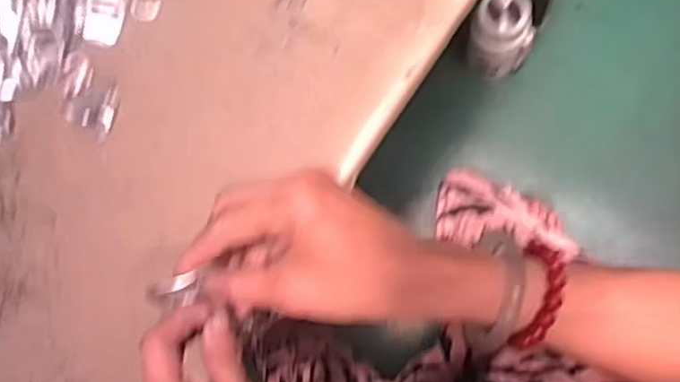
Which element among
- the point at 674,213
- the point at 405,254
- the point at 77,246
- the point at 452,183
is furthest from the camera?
the point at 674,213

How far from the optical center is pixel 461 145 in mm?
1274

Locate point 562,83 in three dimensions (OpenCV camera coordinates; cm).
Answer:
(41.6, -20.0, 125.6)

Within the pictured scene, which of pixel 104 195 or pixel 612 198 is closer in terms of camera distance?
pixel 104 195

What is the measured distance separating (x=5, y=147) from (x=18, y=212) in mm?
54

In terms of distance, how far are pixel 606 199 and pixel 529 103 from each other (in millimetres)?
229

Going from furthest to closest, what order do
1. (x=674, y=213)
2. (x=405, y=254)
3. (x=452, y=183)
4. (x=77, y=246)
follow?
(x=674, y=213) → (x=452, y=183) → (x=77, y=246) → (x=405, y=254)

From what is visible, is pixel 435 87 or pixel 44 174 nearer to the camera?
pixel 44 174

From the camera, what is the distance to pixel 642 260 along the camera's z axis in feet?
3.970

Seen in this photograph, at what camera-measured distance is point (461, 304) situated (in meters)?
0.320

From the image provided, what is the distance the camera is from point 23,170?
55.6 cm

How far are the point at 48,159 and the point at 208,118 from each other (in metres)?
0.129

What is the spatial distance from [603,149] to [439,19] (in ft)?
2.745

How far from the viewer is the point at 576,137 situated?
1.251 m

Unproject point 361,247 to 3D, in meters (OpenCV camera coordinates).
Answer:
(0.010, 0.026, 0.306)

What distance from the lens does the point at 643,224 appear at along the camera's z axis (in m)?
1.225

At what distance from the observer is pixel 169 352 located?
340 mm

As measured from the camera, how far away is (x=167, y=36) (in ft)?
1.842

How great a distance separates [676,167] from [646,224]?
0.414ft

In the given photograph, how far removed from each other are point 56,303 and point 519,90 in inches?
37.80

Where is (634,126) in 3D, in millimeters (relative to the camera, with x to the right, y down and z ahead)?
(558, -121, 1256)

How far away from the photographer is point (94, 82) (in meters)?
0.556
